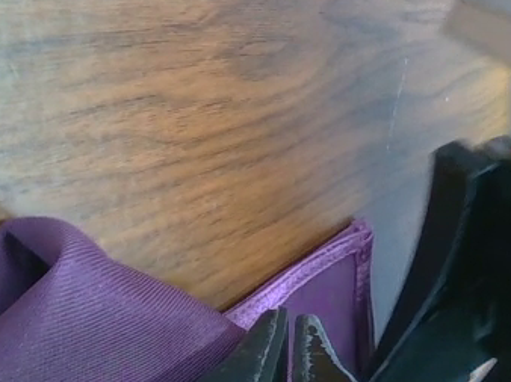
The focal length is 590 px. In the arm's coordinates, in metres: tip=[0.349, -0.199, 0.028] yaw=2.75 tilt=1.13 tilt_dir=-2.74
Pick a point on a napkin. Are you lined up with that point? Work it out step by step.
Napkin: at (86, 346)
Where the gripper would land if lowered straight down: (222, 312)
Offset right in the image: about -0.061 m
Offset up in the image: about 0.014 m, ignoring height (the point only appears below the landing spot because of the viewpoint)
Image right, in the arm's axes = (cos(yaw), sin(yaw)) = (cos(2.75), sin(2.75)) = (-0.924, 0.382)
Image up, in the arm's axes = (-sin(yaw), cos(yaw)) = (-0.382, -0.924)
Move = offset right * image right + offset up * image up = -0.061 * (-0.924, 0.382) + 0.014 * (-0.382, -0.924) = (0.051, -0.036) m
Goal = tip + move = (0.349, -0.199) + (0.051, -0.036) = (0.400, -0.235) m
Length of the move = sqrt(0.051^2 + (-0.036)^2) = 0.062 m
Lined up (within 0.02 m)? 0.062 >= 0.02, so no
